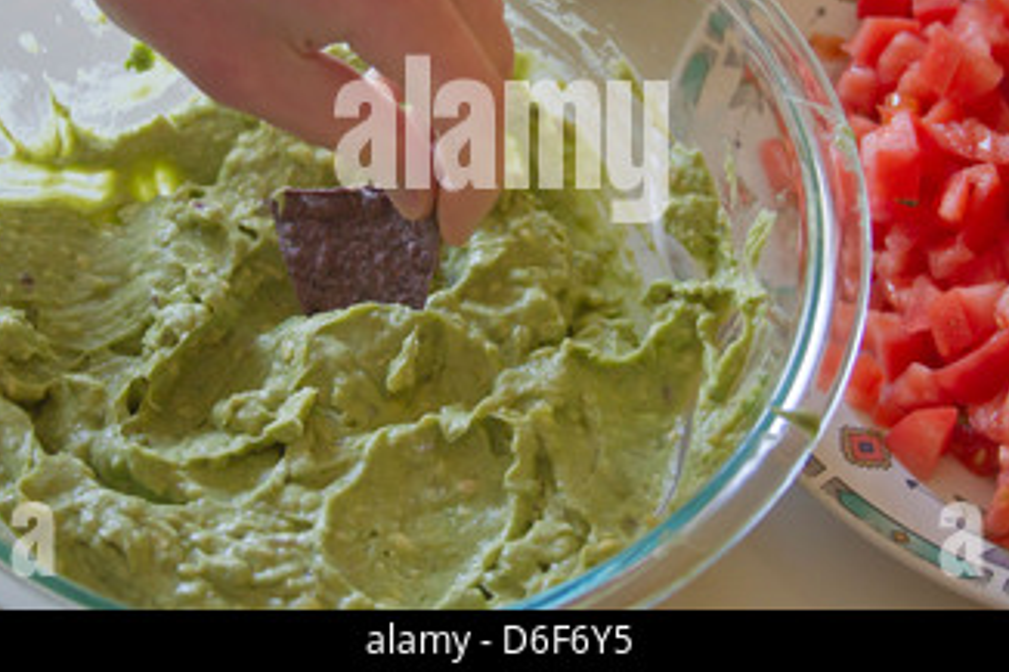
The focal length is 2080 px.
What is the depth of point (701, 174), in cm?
56.4
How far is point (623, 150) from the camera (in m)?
0.588
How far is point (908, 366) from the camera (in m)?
0.570
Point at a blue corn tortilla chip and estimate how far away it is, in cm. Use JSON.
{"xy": [354, 249], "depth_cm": 54.5}
